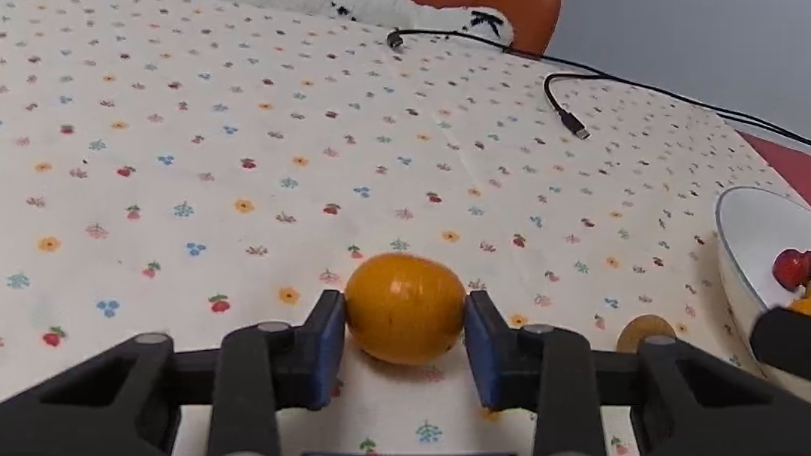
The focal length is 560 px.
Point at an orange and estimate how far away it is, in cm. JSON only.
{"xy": [405, 308], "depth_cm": 14.9}
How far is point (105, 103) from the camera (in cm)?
24.8
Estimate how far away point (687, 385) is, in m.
0.08
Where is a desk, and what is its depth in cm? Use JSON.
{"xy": [113, 150], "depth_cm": 21.9}
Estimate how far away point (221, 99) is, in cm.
28.4
